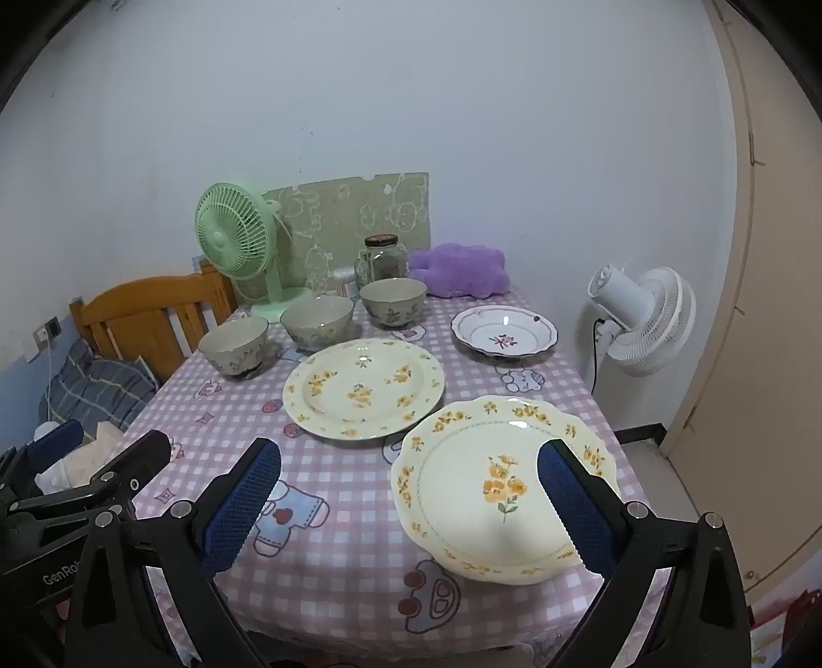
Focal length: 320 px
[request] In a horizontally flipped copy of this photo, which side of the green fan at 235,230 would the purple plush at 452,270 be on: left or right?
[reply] left
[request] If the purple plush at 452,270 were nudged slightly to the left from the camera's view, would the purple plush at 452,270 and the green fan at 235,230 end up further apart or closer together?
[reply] closer together
